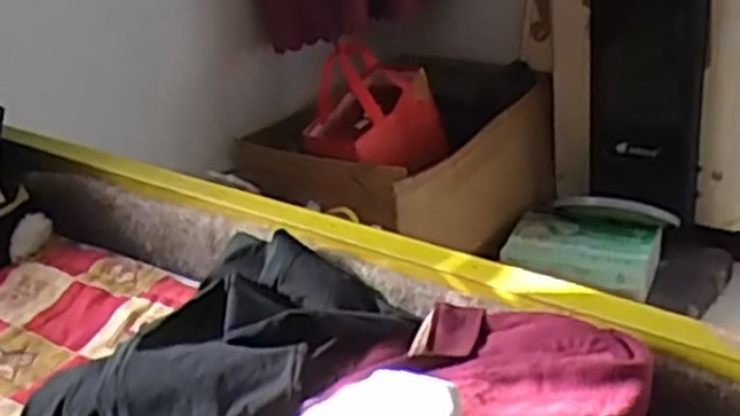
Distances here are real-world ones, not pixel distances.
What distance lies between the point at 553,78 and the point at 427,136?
0.397m

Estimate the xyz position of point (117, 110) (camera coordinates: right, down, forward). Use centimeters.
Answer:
(-48.4, -18.6, 169.1)

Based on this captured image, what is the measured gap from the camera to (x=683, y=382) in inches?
29.38

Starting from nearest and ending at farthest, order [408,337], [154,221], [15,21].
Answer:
[408,337], [154,221], [15,21]

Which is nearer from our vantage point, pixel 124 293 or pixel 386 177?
pixel 124 293

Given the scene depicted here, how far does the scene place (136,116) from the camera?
1.709m

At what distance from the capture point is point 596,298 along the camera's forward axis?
2.671 ft

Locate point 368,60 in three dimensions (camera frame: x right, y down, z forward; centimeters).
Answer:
(-0.4, -27.9, 170.2)

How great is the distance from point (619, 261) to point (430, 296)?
105.8cm

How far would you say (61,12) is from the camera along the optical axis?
1536 millimetres

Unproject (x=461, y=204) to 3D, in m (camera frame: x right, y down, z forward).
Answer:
(0.178, -0.006, 1.769)

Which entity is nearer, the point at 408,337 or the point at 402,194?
the point at 408,337

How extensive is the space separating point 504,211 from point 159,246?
96.0 cm

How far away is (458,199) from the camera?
1.801m

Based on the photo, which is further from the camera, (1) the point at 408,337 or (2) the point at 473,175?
(2) the point at 473,175

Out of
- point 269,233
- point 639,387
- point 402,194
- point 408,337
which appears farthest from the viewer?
point 402,194

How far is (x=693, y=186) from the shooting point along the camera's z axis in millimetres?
2005

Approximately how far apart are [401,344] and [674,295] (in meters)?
1.279

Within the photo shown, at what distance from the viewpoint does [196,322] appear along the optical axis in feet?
2.836

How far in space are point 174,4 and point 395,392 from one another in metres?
1.152

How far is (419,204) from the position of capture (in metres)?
1.752

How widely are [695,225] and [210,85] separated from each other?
1.109 metres

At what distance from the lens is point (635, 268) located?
1.824m
